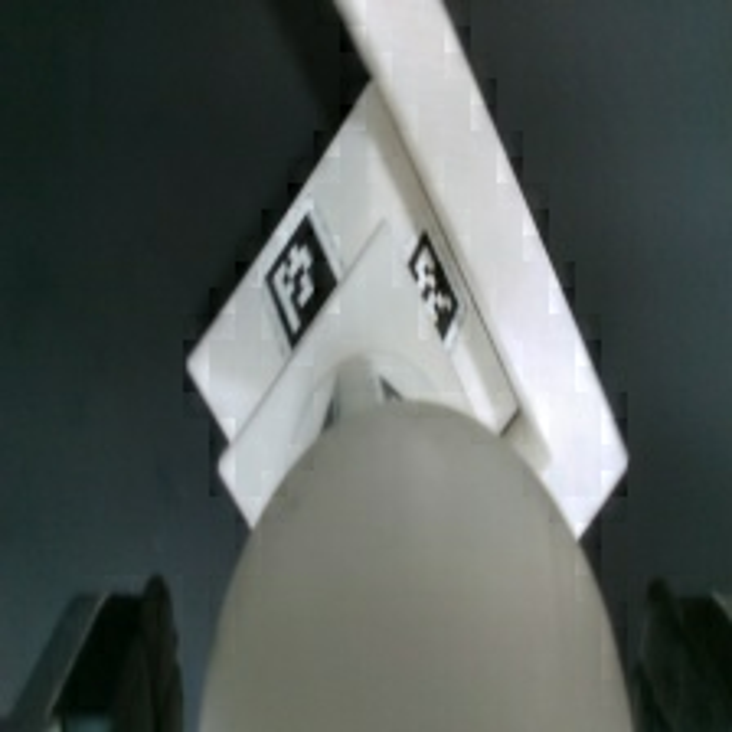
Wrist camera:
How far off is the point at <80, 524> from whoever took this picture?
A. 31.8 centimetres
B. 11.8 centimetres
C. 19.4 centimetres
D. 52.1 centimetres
C.
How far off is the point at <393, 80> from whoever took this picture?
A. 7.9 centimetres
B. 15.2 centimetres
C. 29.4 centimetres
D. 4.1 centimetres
B.
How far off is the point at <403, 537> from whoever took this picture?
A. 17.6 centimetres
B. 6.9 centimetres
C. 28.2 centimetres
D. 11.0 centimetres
B.
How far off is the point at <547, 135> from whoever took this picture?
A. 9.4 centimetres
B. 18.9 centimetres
B.
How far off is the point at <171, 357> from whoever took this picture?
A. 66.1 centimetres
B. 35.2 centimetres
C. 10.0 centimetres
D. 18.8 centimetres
D.
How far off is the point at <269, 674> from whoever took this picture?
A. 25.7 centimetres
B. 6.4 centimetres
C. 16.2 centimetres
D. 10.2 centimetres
B.
